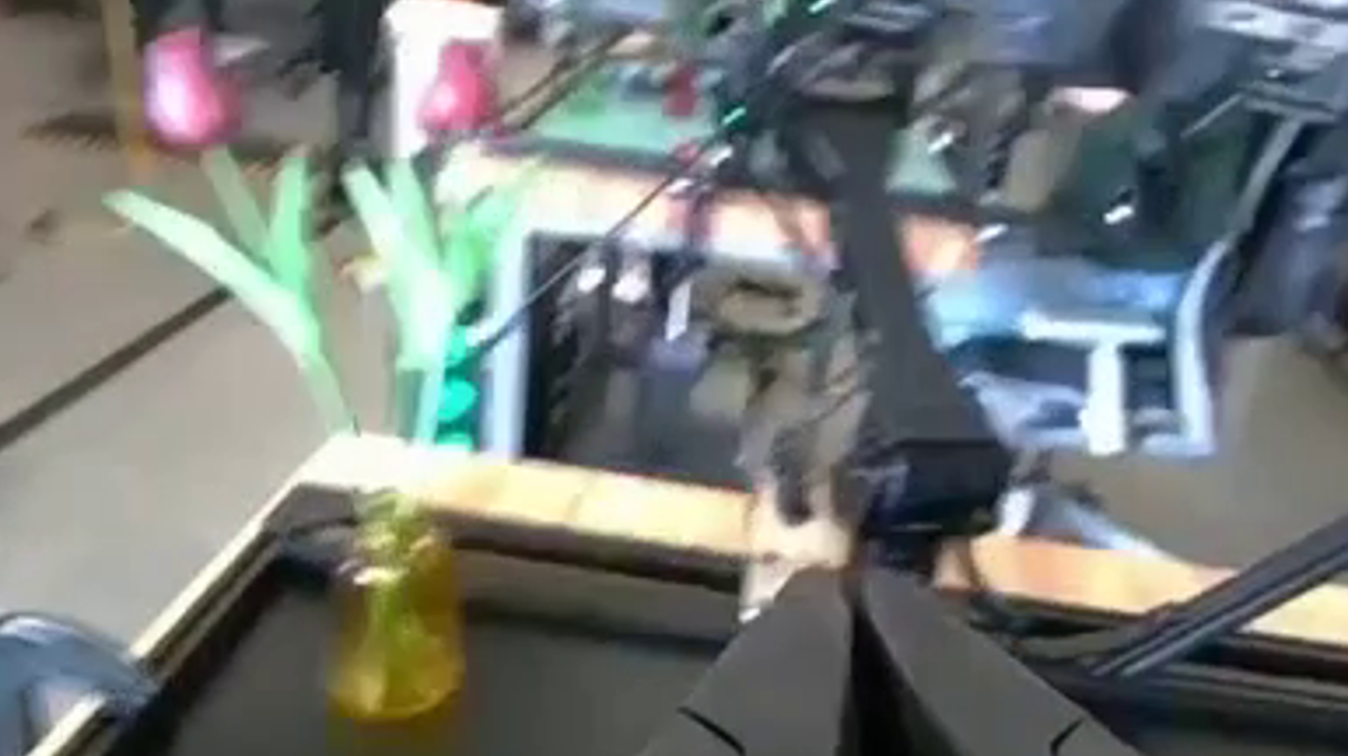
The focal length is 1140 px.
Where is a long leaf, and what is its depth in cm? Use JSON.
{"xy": [190, 236], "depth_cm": 49.9}
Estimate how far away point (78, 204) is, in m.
3.938
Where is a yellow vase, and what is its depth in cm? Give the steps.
Pixel: (400, 656)
Edges: (397, 498), (397, 719)
Apparent span = 719 − 498 = 221 px
Real span ≈ 11.5 cm
Depth = focal length × real span ÷ apparent span = 1140 × 11.5 ÷ 221 = 59.3 cm
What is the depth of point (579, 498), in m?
0.804
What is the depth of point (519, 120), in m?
1.964
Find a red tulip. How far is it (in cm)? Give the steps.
Pixel: (460, 92)
Edges: (458, 43), (458, 131)
Apparent span = 131 − 43 = 88 px
Real span ≈ 4.1 cm
Depth = focal length × real span ÷ apparent span = 1140 × 4.1 ÷ 88 = 53.1 cm
